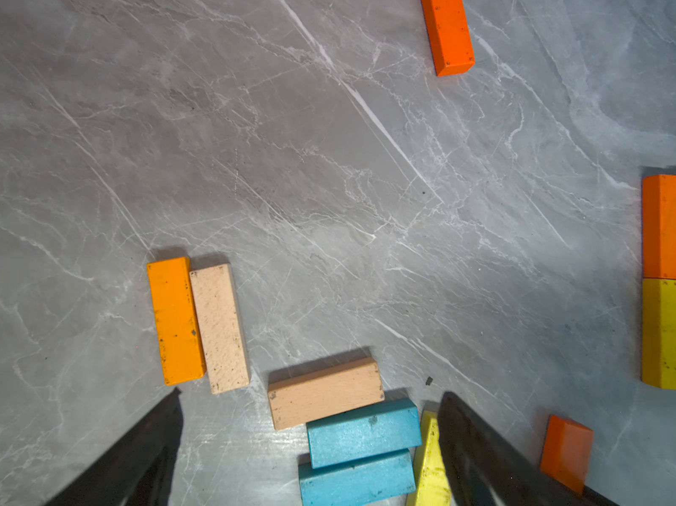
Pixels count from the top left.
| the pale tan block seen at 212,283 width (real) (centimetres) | 3 |
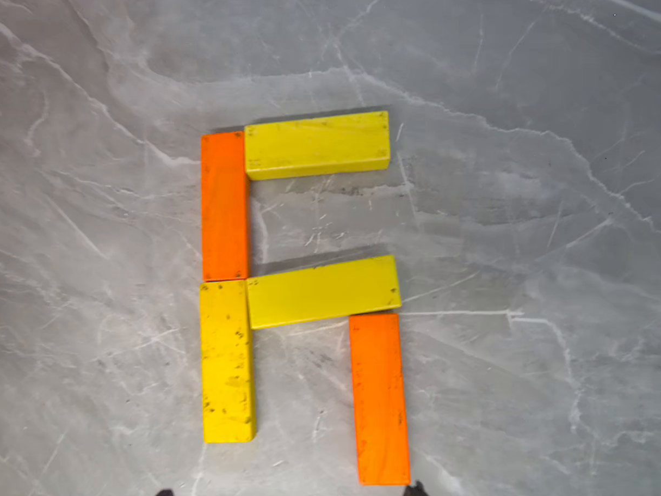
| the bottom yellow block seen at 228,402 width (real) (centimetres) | 3 |
